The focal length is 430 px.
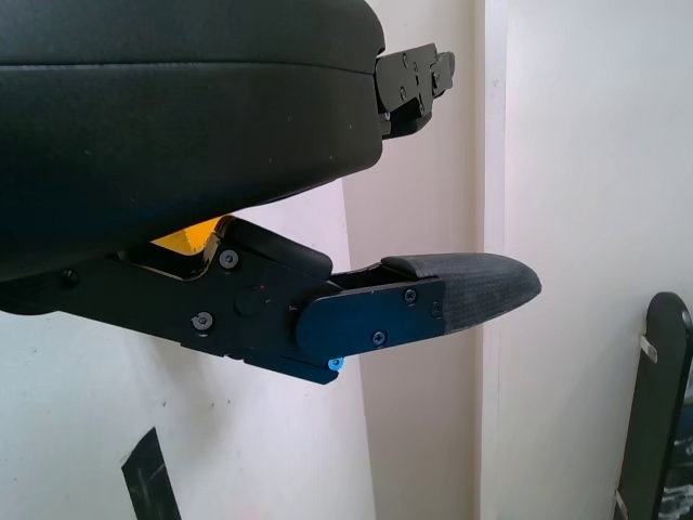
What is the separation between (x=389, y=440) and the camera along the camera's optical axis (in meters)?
0.570

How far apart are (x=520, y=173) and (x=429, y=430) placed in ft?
1.124

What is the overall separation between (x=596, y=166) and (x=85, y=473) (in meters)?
0.493

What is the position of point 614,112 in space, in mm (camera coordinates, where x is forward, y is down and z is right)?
(425, -145, 272)

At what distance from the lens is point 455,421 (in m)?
0.547

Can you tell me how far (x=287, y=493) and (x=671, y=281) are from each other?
46.2 centimetres

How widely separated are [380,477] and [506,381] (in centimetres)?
22.3

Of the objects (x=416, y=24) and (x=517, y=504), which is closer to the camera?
(x=416, y=24)

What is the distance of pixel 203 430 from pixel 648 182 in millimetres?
480

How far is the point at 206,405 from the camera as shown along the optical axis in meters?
0.235

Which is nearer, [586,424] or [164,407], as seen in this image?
[164,407]

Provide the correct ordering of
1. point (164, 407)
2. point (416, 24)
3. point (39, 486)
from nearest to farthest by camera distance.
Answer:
point (39, 486) < point (164, 407) < point (416, 24)

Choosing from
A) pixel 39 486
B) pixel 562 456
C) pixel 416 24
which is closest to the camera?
pixel 39 486

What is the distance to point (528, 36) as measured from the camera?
40.7cm

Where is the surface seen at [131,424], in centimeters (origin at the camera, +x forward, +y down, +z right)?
(18.5, 7.4, -9.4)

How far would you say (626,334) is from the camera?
0.500 meters

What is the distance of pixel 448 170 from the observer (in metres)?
0.444

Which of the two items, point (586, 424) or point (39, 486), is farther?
point (586, 424)

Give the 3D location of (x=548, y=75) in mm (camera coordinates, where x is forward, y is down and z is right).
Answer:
(420, -180, 202)

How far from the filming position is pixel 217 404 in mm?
243

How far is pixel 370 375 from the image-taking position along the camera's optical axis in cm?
54.3

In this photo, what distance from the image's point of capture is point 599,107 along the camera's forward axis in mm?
426

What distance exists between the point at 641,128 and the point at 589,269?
6.11 inches
